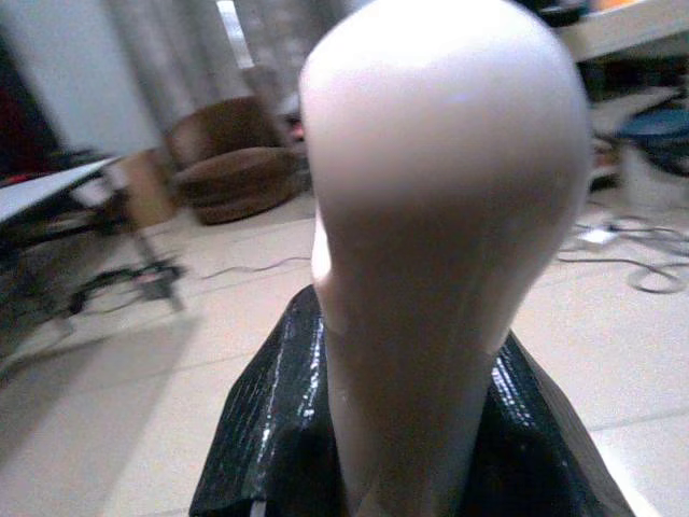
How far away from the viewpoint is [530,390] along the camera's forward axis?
6.0cm

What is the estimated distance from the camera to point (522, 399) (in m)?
0.06

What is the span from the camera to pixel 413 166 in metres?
0.05

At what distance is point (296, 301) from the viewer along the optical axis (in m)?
0.08

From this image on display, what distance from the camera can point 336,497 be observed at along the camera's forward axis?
6.2 cm

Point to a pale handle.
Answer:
[441,215]

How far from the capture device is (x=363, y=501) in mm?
61

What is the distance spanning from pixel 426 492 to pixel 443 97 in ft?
0.17

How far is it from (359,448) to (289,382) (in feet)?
0.04

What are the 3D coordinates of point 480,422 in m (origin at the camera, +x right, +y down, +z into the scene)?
(0.018, 0.022, 0.058)

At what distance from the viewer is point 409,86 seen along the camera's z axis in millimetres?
51

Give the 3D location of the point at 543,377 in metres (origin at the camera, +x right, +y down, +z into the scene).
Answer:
(0.030, 0.018, 0.067)

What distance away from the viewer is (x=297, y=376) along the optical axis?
0.195ft

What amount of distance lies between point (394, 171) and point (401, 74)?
0.037 ft
